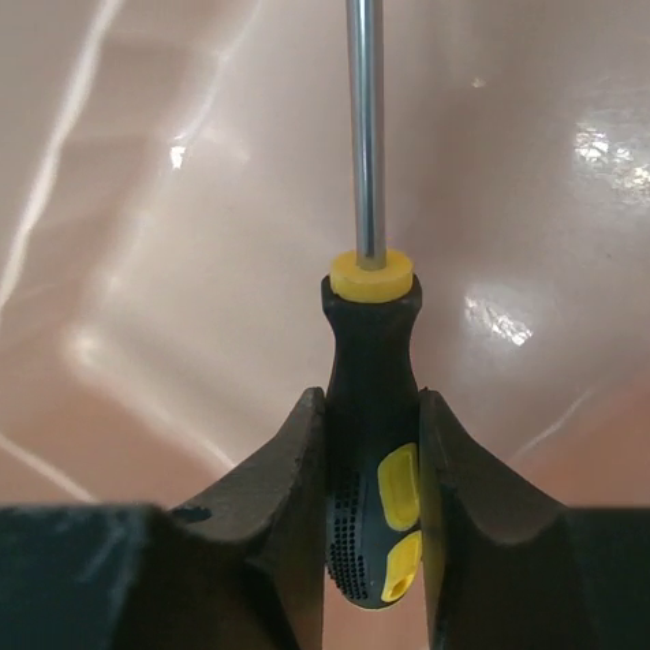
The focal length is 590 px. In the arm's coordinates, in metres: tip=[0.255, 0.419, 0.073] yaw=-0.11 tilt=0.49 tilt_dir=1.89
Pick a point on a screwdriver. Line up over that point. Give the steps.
Screwdriver: at (368, 342)
Spot straight below the gripper: (378, 403)
Offset right in the image ≈ 0.002 m
Offset up in the image ≈ 0.025 m
Image right, in the arm's axes = (cos(yaw), sin(yaw)) = (cos(-0.11), sin(-0.11)) = (0.994, -0.110)
Image up, in the arm's axes = (-sin(yaw), cos(yaw)) = (0.110, 0.994)
Move = offset right × image right + offset up × image up = 0.002 × (0.994, -0.110) + 0.025 × (0.110, 0.994) = (0.005, 0.025) m
Target = tip + move = (0.255, 0.419) + (0.005, 0.025) = (0.260, 0.444) m
Distance to move = √(0.005² + 0.025²) = 0.025 m
Lined up to begin with (within 0.02 m)? 0.025 ≥ 0.02, so no
